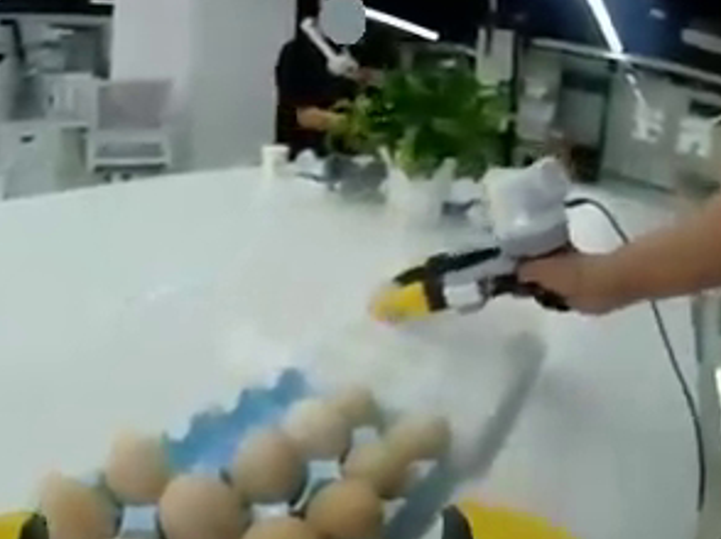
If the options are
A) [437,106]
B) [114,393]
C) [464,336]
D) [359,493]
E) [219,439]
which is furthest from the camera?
[437,106]

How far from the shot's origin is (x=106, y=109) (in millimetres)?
2556

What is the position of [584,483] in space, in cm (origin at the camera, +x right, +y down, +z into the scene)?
(17.9, 15.7, 34.8)

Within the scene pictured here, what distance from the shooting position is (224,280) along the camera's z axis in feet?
2.062

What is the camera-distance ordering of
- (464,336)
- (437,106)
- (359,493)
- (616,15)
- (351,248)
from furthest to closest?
(616,15) → (437,106) → (351,248) → (464,336) → (359,493)

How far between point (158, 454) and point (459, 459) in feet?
0.715

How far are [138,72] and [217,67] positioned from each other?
0.672 m

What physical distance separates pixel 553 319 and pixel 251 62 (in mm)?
3482

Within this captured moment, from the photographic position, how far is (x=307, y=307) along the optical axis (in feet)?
1.709

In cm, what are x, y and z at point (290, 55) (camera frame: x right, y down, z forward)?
(-22.9, -78.7, 179.2)

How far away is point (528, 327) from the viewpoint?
24.17 inches

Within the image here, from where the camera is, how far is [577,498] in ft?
1.089

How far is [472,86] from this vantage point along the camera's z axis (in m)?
0.999

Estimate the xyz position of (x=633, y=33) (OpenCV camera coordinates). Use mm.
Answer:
(3303, -2611, 4961)

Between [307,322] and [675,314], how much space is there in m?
0.622

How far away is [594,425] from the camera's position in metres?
0.424

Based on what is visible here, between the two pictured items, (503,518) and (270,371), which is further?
(270,371)

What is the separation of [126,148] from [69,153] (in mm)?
344

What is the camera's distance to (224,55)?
3.359 m

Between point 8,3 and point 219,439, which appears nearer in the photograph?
point 219,439

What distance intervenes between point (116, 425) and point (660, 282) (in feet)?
1.447

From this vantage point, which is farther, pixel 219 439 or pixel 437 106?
pixel 437 106

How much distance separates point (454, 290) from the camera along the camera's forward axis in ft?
1.494
